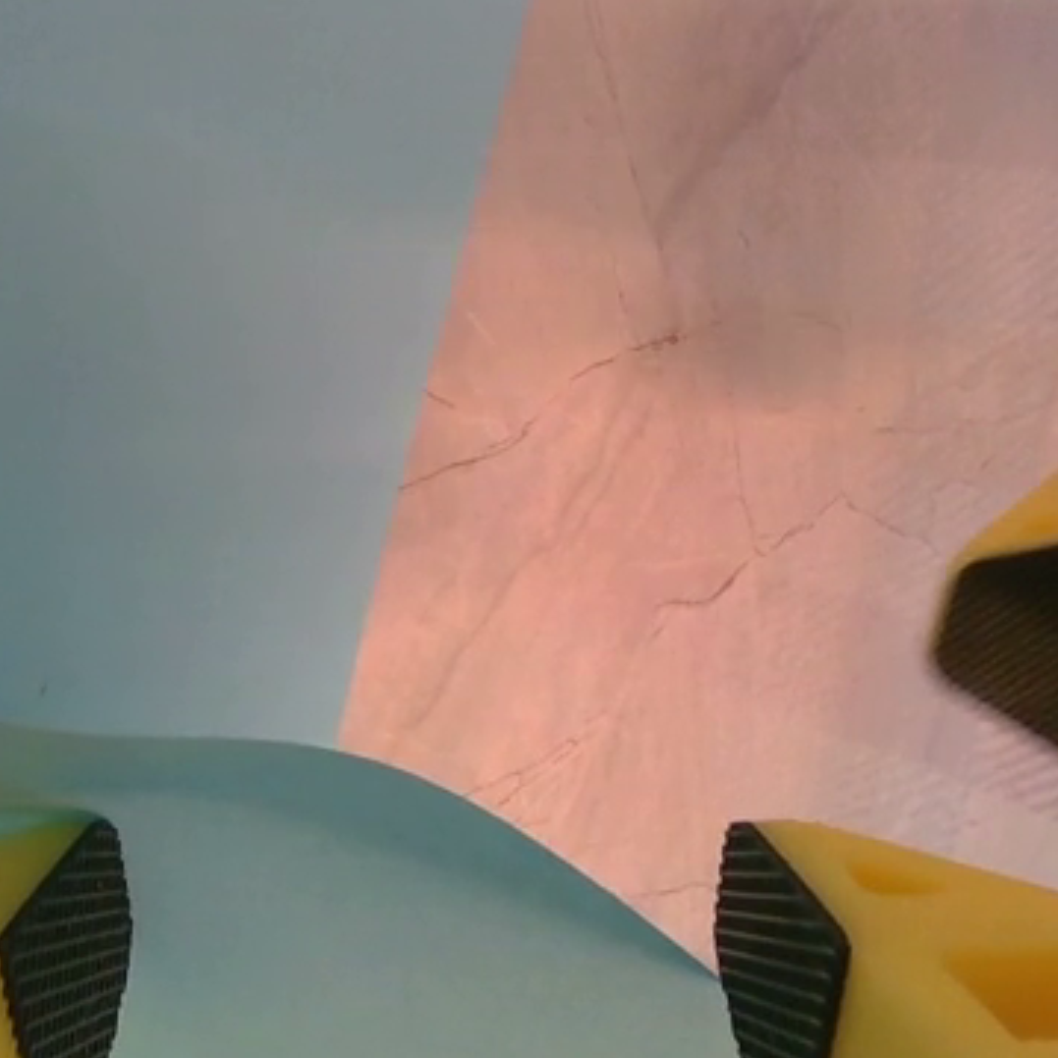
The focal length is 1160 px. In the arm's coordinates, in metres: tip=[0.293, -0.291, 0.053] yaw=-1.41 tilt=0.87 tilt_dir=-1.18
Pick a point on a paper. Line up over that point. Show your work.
Paper: at (45, 234)
Going straight down, the gripper lands at: (152, 735)
Offset right in the picture ≈ -0.007 m
Offset up in the picture ≈ 0.050 m
Picture right, in the arm's axes = (cos(yaw), sin(yaw)) = (cos(-1.41), sin(-1.41)) = (0.160, -0.987)
Picture up, in the arm's axes = (-sin(yaw), cos(yaw)) = (0.987, 0.160)
Move = offset right × picture right + offset up × picture up = -0.007 × (0.160, -0.987) + 0.050 × (0.987, 0.160) = (0.048, 0.015) m
New position = tip + move = (0.293, -0.291) + (0.048, 0.015) = (0.341, -0.276) m
Length of the move = √(0.048² + 0.015²) = 0.050 m
Lined up already (within 0.02 m)? 0.050 ≥ 0.02, so no
